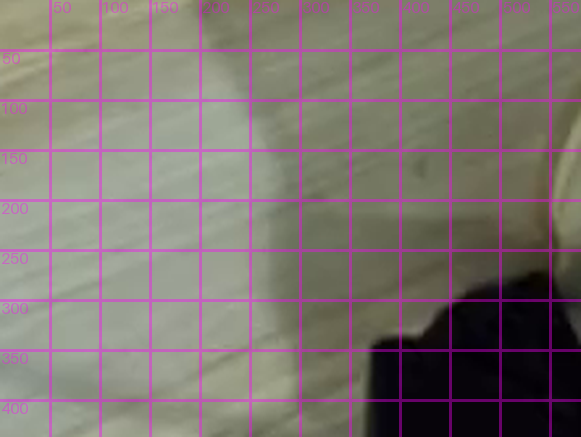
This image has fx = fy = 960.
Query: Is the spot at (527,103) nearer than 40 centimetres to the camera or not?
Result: Yes
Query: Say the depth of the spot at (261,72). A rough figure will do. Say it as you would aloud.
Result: Nineteen centimetres
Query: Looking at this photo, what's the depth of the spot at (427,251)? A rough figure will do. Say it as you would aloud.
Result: Twenty centimetres
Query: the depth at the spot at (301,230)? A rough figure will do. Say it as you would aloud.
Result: Twenty centimetres
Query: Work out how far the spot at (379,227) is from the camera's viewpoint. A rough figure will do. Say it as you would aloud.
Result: Twenty centimetres
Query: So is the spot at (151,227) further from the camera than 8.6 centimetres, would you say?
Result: Yes
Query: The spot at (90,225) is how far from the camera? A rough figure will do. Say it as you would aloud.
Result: Twenty centimetres
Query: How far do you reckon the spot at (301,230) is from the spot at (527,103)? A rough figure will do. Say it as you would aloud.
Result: Five centimetres
